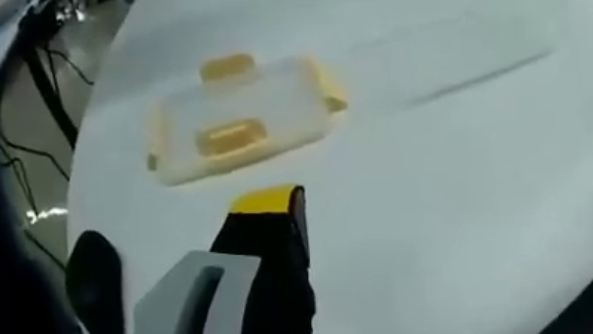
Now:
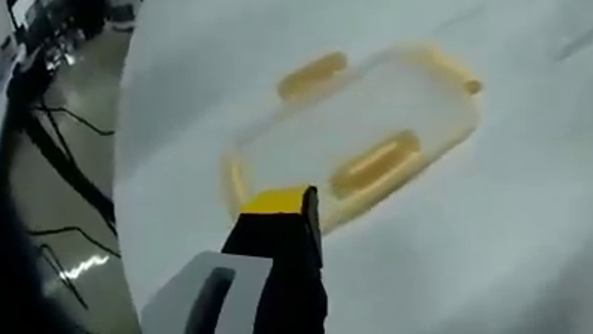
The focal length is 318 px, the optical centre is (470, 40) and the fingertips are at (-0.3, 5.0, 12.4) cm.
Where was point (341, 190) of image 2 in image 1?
[204, 149]
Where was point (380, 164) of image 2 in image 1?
[234, 139]
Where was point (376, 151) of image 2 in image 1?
[230, 127]
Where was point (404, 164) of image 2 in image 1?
[255, 145]
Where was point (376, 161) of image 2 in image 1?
[229, 135]
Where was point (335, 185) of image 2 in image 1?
[200, 145]
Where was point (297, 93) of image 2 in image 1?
[215, 79]
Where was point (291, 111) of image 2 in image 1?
[208, 92]
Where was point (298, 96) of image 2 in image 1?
[215, 81]
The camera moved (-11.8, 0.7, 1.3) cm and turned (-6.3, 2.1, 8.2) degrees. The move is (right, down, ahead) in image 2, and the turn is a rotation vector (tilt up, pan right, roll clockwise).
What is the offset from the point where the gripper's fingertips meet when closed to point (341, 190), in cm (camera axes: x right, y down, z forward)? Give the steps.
Match in image 1: (204, 149)
Lens distortion: too large to triangulate
Depth by eye ~ 15.2 cm
Right of the camera ~ -7.2 cm
Down from the camera ~ 8.3 cm
From the fingertips = (right, down, depth) - fingertips = (-7.2, 8.3, 15.2) - (-0.3, 5.0, 12.4) = (-6.9, 3.3, 2.8) cm
Would closing now pinch that exact spot? no
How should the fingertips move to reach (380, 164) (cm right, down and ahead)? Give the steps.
Match in image 1: (234, 139)
Lens distortion: too large to triangulate
Depth by eye ~ 16.3 cm
Right of the camera ~ -5.1 cm
Down from the camera ~ 6.9 cm
From the fingertips = (right, down, depth) - fingertips = (-5.1, 6.9, 16.3) - (-0.3, 5.0, 12.4) = (-4.8, 1.9, 3.9) cm
Would closing now pinch that exact spot? no
